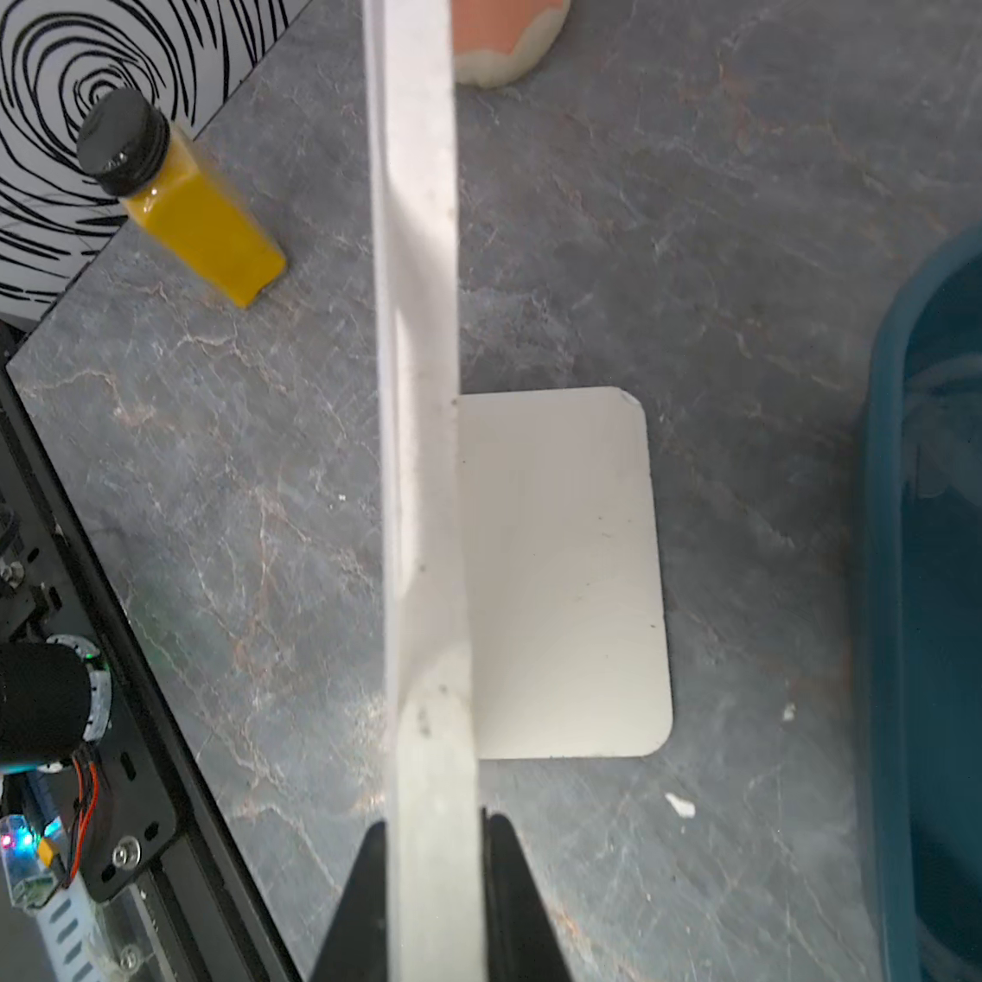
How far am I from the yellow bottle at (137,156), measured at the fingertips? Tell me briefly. The yellow bottle is 29.4 cm away.
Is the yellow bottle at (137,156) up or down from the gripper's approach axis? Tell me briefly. Move the gripper up.
